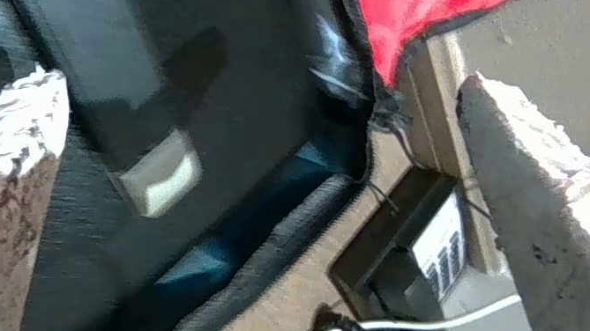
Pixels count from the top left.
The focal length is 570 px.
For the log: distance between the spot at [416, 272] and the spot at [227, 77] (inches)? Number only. 15.8
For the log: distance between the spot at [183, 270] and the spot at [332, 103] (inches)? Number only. 3.7
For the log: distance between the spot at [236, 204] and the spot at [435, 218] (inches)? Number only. 15.3
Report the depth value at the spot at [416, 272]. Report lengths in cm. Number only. 55.2
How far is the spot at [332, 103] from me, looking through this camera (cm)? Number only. 24.6
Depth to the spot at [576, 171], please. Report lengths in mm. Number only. 96
